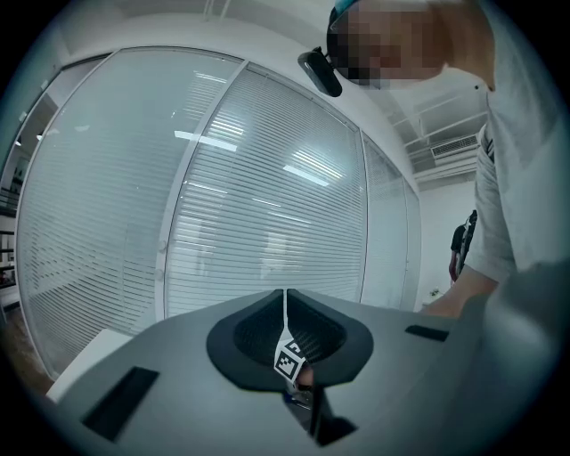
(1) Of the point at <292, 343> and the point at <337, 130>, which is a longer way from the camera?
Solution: Probably the point at <337, 130>.
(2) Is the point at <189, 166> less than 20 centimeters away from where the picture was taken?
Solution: no
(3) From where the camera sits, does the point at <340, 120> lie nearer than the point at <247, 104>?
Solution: no
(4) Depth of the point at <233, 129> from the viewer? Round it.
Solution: 48 centimeters.
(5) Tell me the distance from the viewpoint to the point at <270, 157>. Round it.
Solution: I'd say 56 centimeters.
